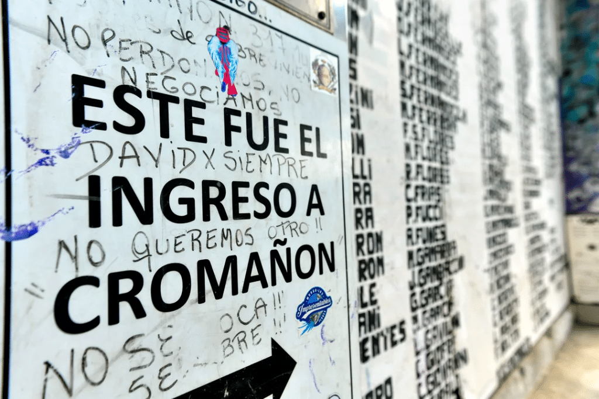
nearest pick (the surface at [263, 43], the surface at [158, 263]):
The surface at [158, 263]
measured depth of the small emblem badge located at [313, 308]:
0.576 m
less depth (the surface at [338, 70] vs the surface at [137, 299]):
The surface at [137, 299]
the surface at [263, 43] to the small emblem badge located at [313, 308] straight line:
0.366 m
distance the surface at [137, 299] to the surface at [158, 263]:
0.041 m
